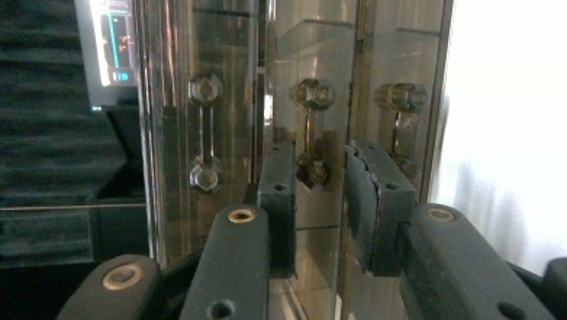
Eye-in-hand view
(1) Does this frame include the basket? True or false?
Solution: false
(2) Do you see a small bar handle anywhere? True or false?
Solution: true
